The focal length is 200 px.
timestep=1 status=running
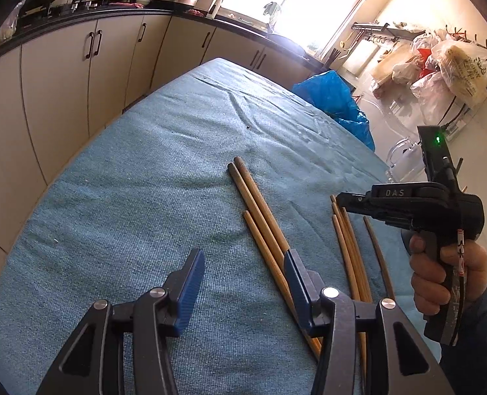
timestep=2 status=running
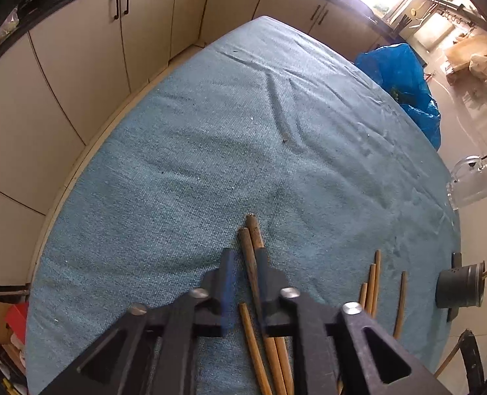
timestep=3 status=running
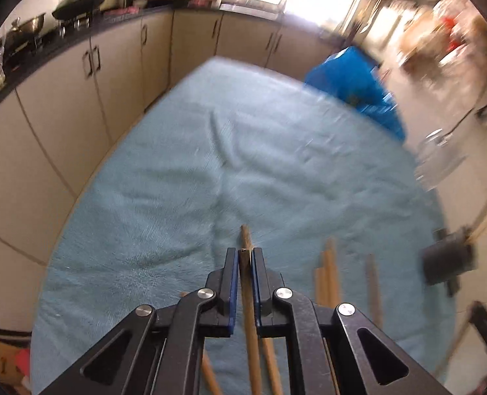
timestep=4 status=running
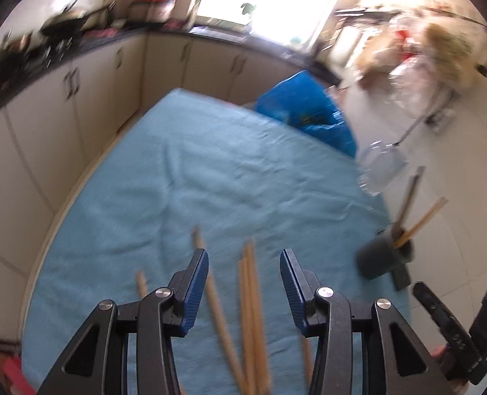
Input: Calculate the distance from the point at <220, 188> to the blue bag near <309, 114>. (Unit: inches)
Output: I get 25.4 inches.
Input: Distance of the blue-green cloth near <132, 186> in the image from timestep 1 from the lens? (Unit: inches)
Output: Looks like 5.1 inches.
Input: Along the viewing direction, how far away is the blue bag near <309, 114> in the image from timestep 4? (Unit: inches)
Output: About 30.6 inches from the camera.
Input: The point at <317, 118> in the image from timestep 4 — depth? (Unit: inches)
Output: The depth is 30.7 inches.
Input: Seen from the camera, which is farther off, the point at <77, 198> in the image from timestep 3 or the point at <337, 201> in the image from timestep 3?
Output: The point at <77, 198> in the image from timestep 3 is deeper.
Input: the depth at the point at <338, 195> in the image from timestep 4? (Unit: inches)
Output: That's 17.3 inches.
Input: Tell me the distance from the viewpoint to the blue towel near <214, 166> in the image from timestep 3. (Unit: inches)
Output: The depth is 8.9 inches.
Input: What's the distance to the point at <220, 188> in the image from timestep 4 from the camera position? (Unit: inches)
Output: I'd say 13.1 inches.
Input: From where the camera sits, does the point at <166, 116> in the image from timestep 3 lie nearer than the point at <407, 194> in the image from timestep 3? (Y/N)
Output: Y.
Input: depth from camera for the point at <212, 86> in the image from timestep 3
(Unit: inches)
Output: About 12.8 inches.
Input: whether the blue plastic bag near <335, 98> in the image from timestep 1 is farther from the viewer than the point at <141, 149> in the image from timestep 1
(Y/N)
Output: Y.
